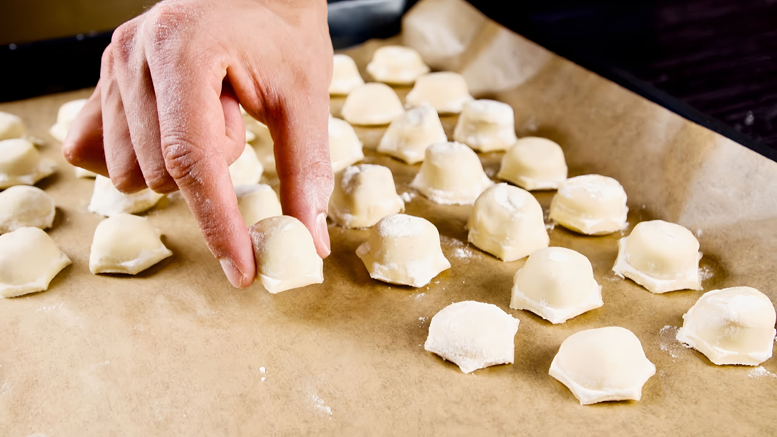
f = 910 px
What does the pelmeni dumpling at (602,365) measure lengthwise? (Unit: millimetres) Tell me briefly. Roughly 36mm.
